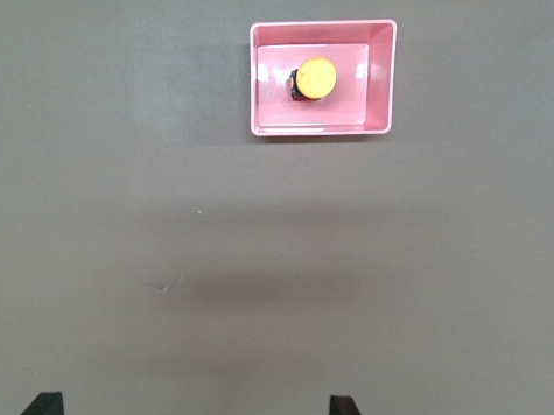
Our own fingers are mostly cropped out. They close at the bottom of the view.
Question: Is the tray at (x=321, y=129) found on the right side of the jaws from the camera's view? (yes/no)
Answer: yes

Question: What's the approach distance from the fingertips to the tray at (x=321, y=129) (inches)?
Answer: about 14.2 in

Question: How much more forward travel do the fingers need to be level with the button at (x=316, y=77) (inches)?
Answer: about 11.8 in

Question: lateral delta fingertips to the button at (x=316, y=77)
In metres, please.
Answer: right: 0.098 m

